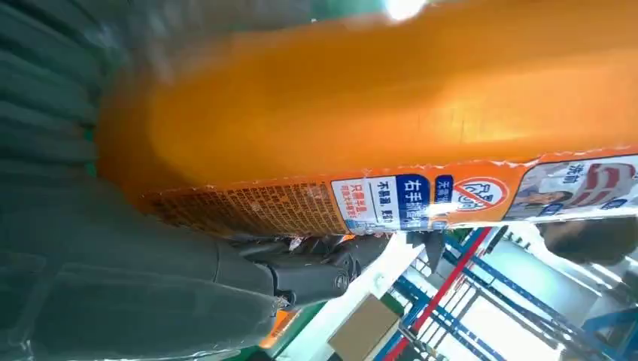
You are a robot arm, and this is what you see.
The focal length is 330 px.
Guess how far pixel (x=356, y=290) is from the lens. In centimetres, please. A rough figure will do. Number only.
87

